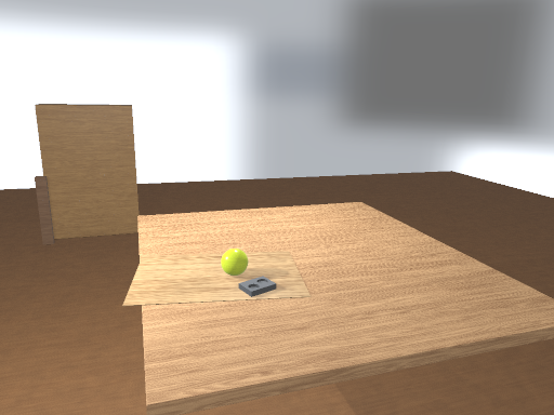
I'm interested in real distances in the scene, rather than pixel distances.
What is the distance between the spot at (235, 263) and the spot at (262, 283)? 8.6 cm.
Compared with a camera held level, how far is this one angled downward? 15 degrees.
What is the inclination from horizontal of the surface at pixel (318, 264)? 0 degrees.
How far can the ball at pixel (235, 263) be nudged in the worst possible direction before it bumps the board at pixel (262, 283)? 4.0 cm.
